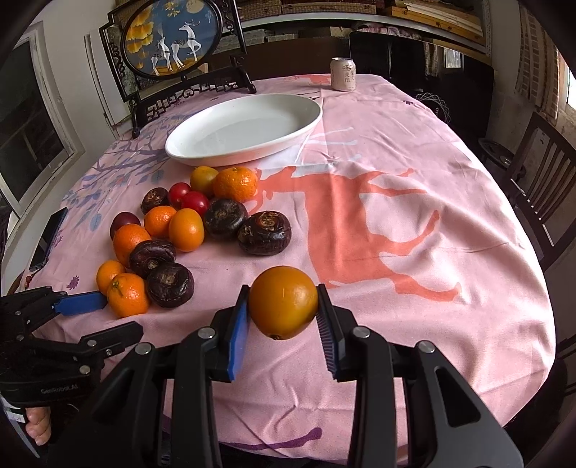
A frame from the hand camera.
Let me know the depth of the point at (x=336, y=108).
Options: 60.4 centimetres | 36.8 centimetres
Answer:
36.8 centimetres
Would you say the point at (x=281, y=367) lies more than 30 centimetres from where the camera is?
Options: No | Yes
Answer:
No
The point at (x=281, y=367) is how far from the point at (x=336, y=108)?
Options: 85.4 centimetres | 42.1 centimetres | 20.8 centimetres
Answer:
42.1 centimetres
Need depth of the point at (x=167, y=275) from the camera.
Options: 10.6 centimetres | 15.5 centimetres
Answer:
15.5 centimetres
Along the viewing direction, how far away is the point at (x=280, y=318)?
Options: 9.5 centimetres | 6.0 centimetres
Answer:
9.5 centimetres
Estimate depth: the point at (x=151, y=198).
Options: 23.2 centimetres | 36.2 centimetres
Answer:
23.2 centimetres
